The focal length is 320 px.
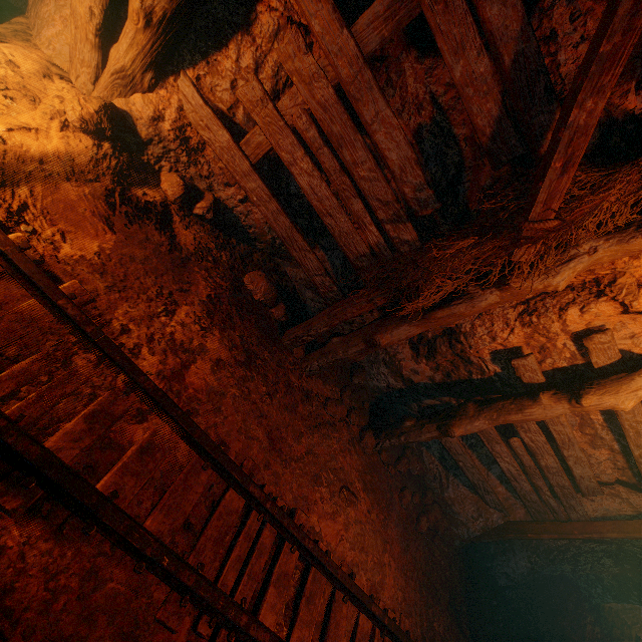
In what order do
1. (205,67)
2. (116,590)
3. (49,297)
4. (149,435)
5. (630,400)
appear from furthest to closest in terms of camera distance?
(630,400) > (205,67) > (149,435) > (49,297) > (116,590)

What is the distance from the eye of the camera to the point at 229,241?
13.1ft

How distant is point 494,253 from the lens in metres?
2.52

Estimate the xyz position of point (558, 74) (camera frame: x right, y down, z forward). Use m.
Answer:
(1.80, -1.87, 2.44)

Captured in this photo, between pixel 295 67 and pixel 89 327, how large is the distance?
8.46ft

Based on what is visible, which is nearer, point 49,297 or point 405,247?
point 49,297

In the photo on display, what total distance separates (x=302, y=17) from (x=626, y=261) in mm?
3356

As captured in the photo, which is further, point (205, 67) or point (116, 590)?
point (205, 67)

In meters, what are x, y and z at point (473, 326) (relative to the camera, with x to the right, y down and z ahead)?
(1.83, 0.07, 3.84)

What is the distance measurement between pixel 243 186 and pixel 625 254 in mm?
3412

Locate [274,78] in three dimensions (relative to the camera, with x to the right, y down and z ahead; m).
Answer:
(-0.43, -2.24, 2.97)

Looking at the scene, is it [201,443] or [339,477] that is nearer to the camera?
[201,443]

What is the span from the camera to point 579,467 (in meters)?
4.23

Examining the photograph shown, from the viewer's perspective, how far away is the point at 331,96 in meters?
2.68

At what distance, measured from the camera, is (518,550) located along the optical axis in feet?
18.8

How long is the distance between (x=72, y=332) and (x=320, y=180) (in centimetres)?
239

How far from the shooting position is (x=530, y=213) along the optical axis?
2438 millimetres

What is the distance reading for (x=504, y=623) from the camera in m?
5.51

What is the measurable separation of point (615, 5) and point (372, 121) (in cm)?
151

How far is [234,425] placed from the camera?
2.91 metres

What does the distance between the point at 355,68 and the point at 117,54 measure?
1.99 m

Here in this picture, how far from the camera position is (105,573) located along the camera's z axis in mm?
1880

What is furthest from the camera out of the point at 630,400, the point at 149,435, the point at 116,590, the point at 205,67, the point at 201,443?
the point at 630,400
